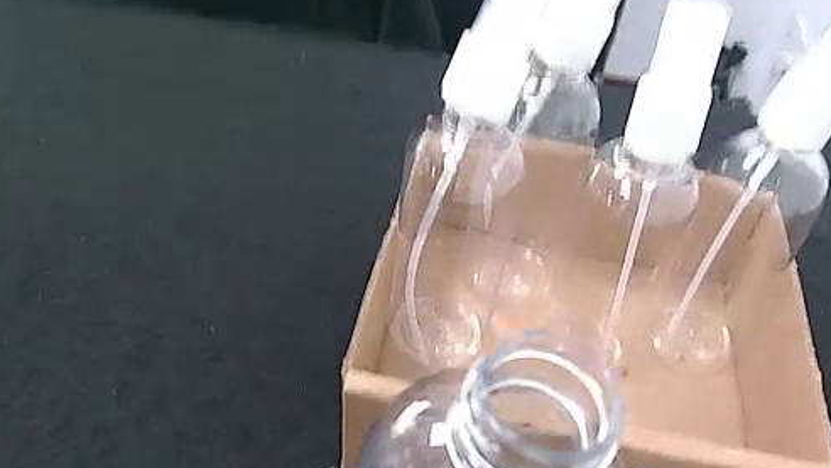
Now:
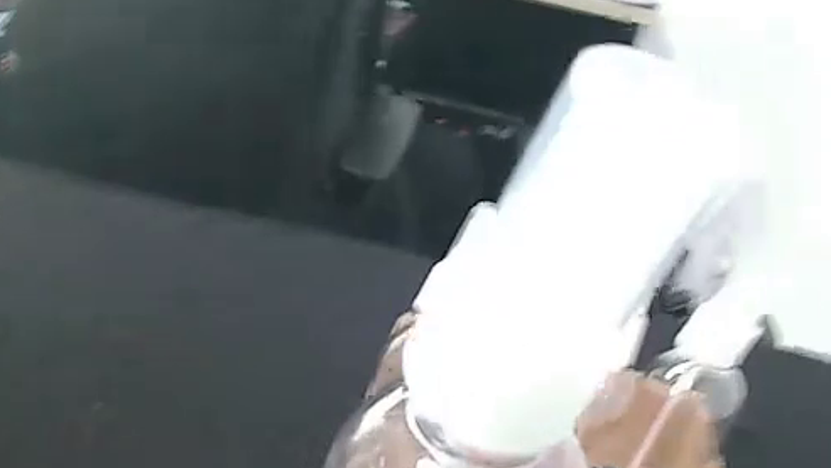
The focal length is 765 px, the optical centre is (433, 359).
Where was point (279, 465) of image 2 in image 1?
[303, 304]
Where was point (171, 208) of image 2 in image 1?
[159, 26]
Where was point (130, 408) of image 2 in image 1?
[138, 253]
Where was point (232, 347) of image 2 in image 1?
[241, 179]
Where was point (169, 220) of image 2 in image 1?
[158, 40]
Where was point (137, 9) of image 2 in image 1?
out of view
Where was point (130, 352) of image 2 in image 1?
[132, 192]
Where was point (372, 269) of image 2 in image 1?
[389, 78]
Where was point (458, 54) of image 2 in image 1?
out of view
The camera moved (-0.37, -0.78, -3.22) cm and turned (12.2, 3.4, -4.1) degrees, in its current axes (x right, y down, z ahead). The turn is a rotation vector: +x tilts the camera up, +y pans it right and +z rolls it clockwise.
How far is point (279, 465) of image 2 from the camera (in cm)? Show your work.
In image 1: (303, 304)
Lens distortion: small
Corrected for the turn = (303, 304) rotated by (-12.2, -3.4, 4.1) degrees = (253, 457)
Parallax in x = 253 - 279 = -26 px
Pixels from centre = 253 - 433 = -180 px
Depth = (focal length * move right - pixels from centre * move ahead) / parallax = (765 * (-0.37) - (-180) * (-3.22)) / (-26) = (-283.05 - 579.6) / (-26) = -862.65 / (-26) = 33.2 cm
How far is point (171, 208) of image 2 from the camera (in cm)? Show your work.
In image 1: (159, 26)
Lens distortion: small
Corrected for the turn = (159, 26) rotated by (-12.2, -3.4, 4.1) degrees = (145, 182)
Parallax in x = 145 - 171 = -26 px
Pixels from centre = 145 - 433 = -288 px
Depth = (focal length * move right - pixels from centre * move ahead) / parallax = (765 * (-0.37) - (-288) * (-3.22)) / (-26) = (-283.05 - 927.36) / (-26) = -1210.41 / (-26) = 46.6 cm
